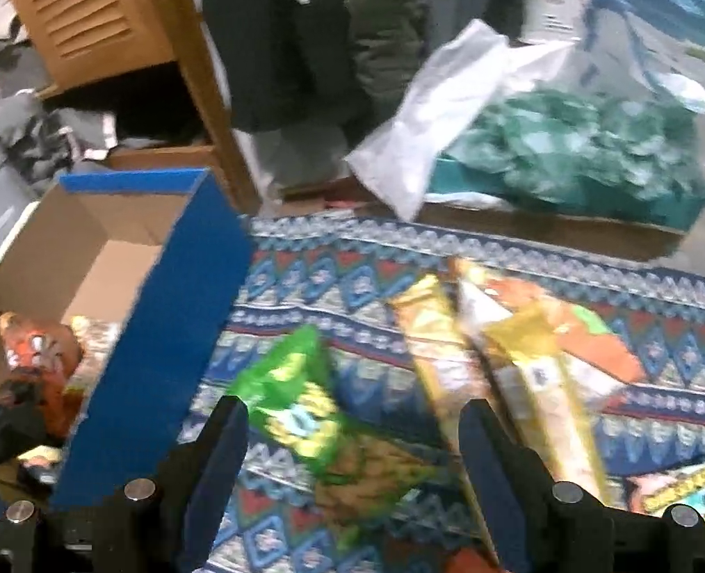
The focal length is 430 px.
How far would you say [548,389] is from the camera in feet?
0.71

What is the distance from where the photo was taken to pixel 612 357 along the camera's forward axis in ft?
0.74

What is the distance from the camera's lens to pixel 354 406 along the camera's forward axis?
0.30m

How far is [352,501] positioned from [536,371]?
0.13m

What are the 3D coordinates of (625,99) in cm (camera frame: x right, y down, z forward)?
(29.5, -20.5, 36.5)

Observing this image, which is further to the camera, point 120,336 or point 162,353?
point 162,353

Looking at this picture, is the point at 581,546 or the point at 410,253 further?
the point at 410,253

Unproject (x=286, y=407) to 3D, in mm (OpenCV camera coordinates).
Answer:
(-38, 68, 235)

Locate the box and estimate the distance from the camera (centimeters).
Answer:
(161, 338), 28.5 centimeters

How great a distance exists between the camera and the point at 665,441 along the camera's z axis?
248mm

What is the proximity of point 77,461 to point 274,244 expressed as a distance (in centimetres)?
26.1

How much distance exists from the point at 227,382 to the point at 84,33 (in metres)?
0.76

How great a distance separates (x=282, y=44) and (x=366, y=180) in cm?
21.9

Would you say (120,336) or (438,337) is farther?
(438,337)

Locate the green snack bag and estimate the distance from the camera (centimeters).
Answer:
(300, 406), 23.6 centimeters

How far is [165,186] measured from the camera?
342mm

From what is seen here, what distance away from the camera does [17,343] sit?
285 millimetres

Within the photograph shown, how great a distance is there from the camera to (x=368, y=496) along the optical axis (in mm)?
237

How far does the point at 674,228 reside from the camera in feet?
1.36
